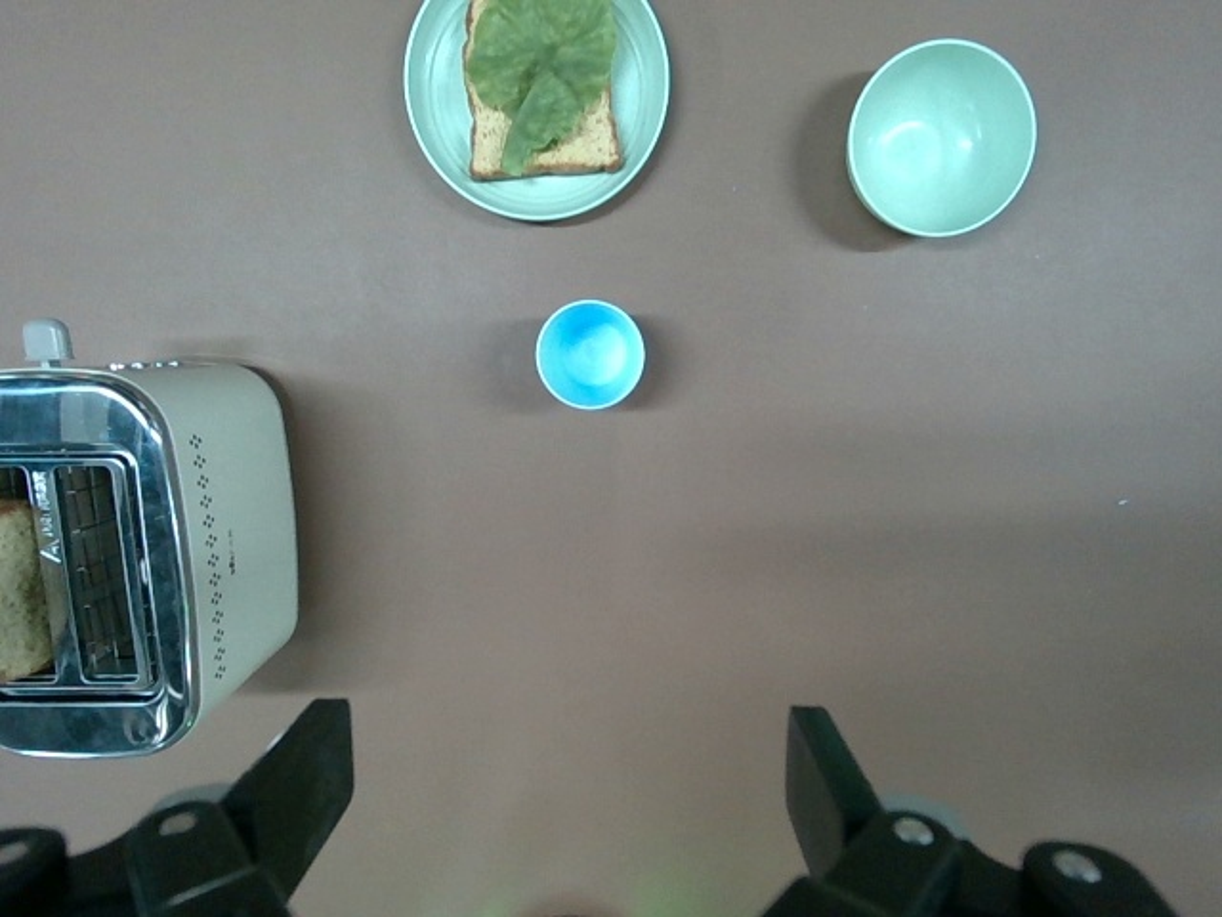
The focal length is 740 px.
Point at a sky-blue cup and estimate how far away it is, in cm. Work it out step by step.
Position in the image: (592, 344)
Edges: (590, 300), (590, 409)
Apparent size = 409 − 300 = 109 px
Physical size ≈ 8.2 cm
Distance from the camera = focal length × physical size ÷ apparent size = 740 × 8.2 ÷ 109 = 55.7 cm
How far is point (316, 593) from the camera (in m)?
0.640
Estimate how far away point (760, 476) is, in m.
0.624
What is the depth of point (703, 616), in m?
0.644
